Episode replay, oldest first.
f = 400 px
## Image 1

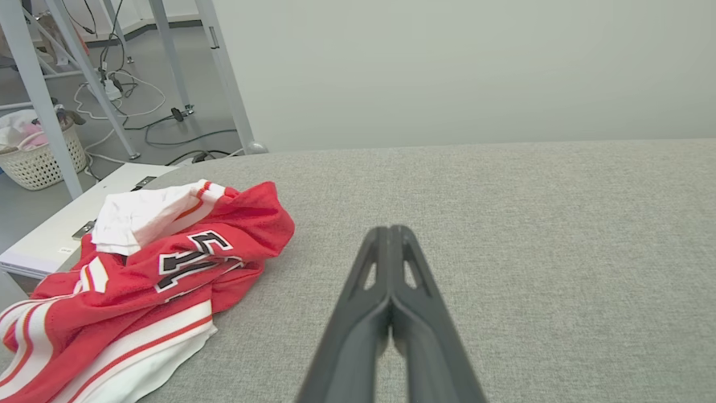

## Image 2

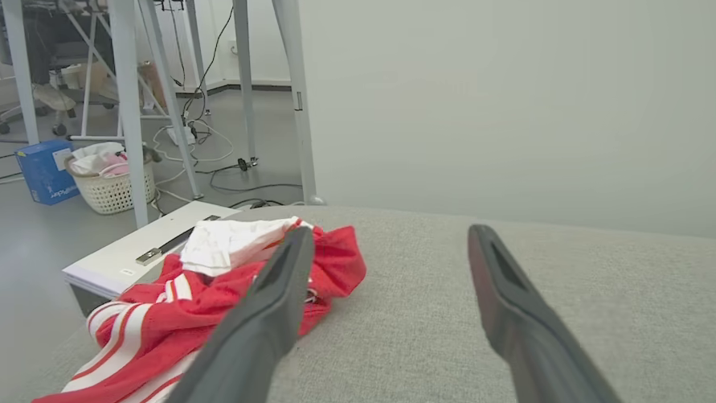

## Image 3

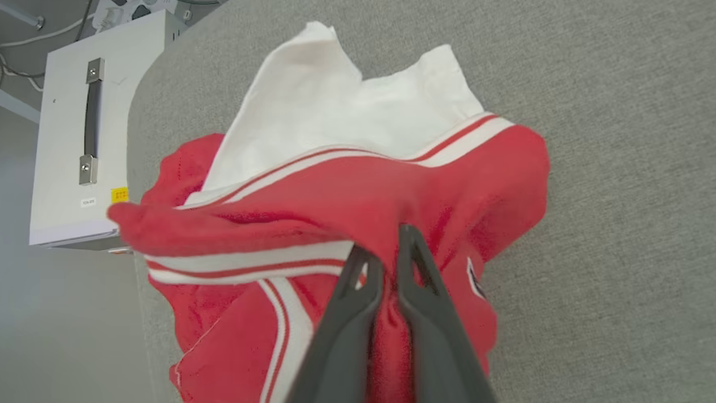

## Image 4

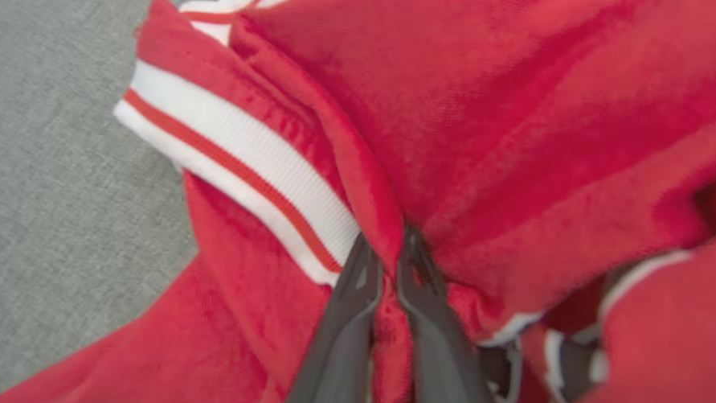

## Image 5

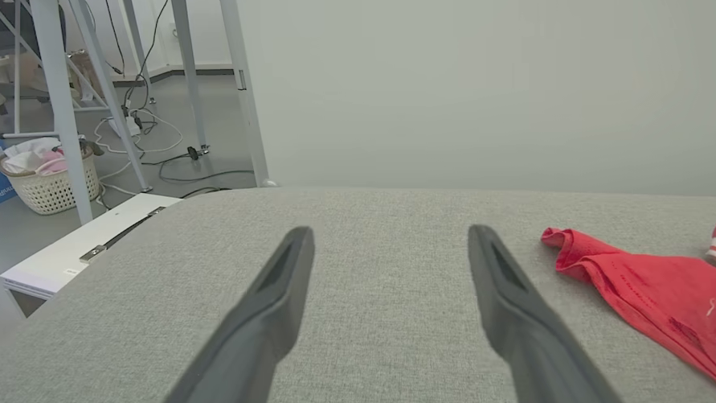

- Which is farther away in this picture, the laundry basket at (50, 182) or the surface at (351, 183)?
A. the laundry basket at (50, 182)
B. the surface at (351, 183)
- A. the laundry basket at (50, 182)
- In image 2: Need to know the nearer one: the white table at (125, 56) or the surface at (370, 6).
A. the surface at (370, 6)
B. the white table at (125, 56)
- A. the surface at (370, 6)
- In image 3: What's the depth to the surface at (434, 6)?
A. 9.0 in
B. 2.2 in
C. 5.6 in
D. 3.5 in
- A. 9.0 in
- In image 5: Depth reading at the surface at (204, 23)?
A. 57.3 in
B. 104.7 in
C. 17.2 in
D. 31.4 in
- B. 104.7 in
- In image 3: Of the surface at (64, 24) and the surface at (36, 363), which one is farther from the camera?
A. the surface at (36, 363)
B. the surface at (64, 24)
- B. the surface at (64, 24)
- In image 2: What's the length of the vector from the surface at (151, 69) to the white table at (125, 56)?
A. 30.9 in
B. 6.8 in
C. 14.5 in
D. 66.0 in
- D. 66.0 in
